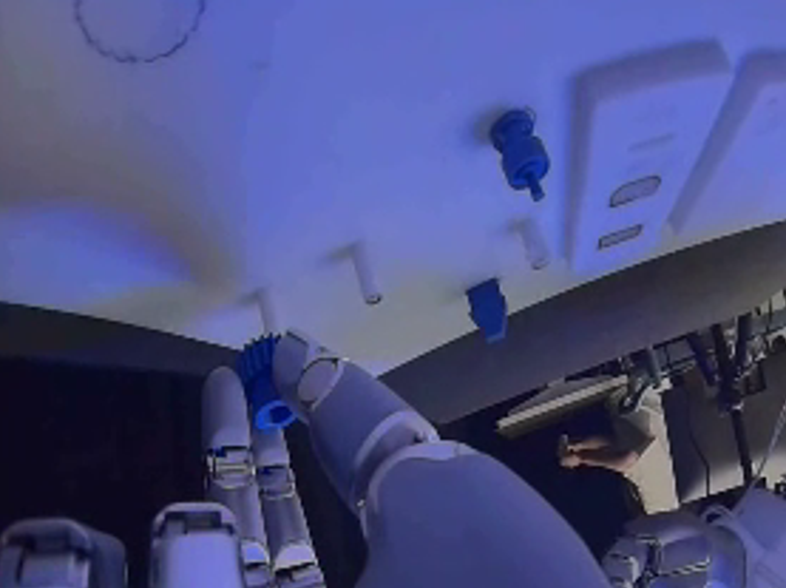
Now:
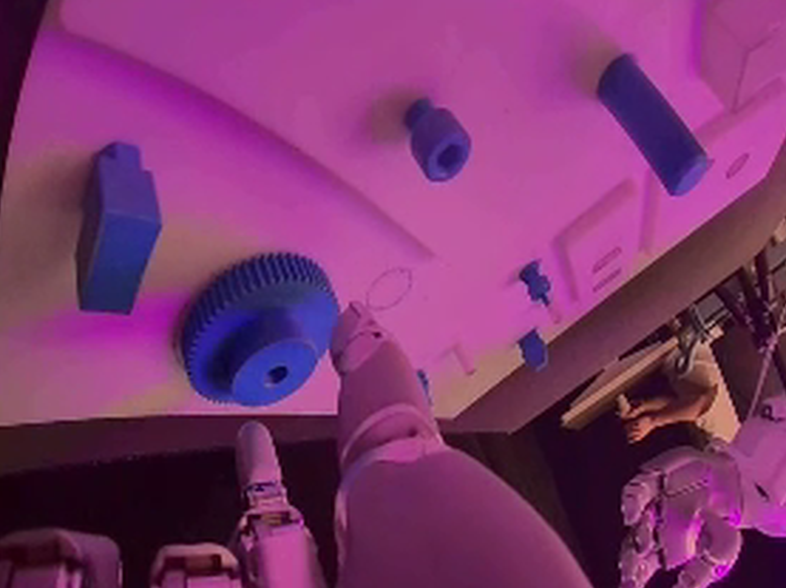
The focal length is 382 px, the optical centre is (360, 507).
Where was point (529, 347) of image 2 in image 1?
[482, 306]
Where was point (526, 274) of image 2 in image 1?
[510, 132]
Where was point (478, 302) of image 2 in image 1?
[407, 155]
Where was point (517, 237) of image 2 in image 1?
[511, 5]
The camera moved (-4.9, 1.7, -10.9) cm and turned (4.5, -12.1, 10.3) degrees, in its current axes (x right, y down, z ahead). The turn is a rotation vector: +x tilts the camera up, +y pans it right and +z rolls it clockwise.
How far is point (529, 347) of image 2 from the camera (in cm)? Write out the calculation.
In image 1: (482, 306)
Lens distortion: too large to triangulate
Depth ≈ 28.6 cm
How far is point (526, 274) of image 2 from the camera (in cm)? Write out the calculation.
In image 1: (510, 132)
Lens distortion: too large to triangulate
Depth ≈ 19.4 cm
